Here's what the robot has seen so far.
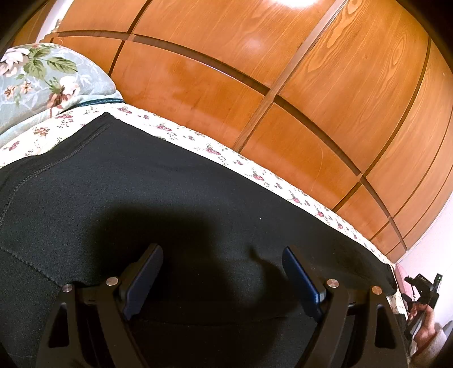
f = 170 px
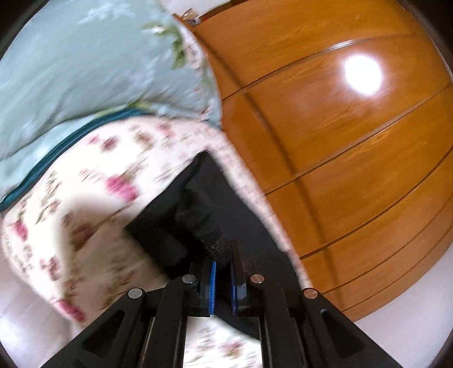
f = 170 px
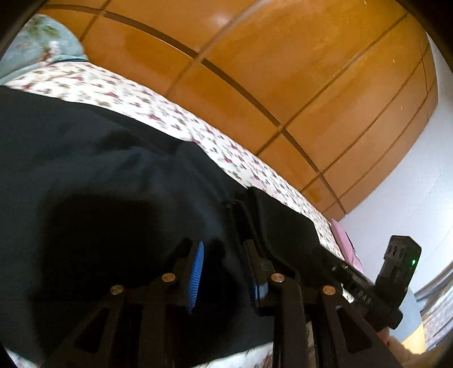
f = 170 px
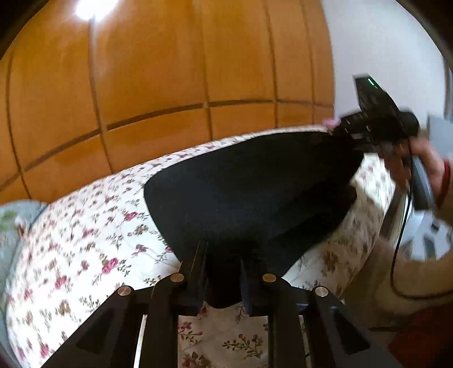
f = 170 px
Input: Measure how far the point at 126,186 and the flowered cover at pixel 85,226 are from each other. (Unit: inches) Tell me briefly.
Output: The distance is about 6.0 inches.
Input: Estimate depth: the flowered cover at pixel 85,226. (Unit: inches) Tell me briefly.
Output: Somewhere near 10.5 inches.
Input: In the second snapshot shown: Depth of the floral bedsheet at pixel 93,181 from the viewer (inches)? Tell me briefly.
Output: 4.2 inches.
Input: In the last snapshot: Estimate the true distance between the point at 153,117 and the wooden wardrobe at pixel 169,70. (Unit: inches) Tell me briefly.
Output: 7.0 inches or so.
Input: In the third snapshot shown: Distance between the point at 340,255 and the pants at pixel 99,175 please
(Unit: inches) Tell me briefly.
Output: Roughly 37.9 inches in a straight line.
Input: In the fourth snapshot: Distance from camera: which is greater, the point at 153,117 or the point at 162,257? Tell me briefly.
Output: The point at 153,117 is the farther one.
